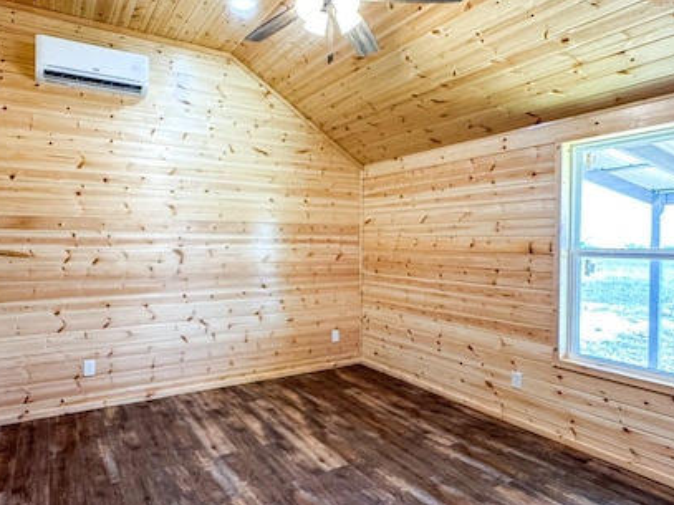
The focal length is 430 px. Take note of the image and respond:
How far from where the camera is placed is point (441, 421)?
3470 millimetres

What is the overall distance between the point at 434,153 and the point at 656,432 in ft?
8.57

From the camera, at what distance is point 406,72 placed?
128 inches

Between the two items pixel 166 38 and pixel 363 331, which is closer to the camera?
pixel 166 38

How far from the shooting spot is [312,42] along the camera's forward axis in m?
3.29

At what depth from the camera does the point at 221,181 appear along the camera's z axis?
399 centimetres

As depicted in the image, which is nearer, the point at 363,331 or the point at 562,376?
the point at 562,376

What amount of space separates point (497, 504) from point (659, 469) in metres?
1.08

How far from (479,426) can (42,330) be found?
3474 mm

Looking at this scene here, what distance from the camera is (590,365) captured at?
3.06 m

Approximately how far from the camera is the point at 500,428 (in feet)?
11.1

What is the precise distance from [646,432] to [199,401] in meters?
3.18

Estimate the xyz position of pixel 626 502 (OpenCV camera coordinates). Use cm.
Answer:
(155, 135, 250)

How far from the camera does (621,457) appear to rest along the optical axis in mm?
2890

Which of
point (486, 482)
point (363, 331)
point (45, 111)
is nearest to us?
point (486, 482)

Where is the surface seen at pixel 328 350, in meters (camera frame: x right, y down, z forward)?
(-0.12, 1.08, 4.79)

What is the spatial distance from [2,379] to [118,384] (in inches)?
32.9

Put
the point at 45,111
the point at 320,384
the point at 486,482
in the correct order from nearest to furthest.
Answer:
1. the point at 486,482
2. the point at 45,111
3. the point at 320,384

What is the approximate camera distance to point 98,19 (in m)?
3.27

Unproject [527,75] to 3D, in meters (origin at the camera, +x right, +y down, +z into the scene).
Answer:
(1.21, -1.15, 2.91)

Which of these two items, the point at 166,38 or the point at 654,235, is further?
the point at 166,38

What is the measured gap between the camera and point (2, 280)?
303cm

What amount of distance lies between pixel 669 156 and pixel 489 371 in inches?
76.3
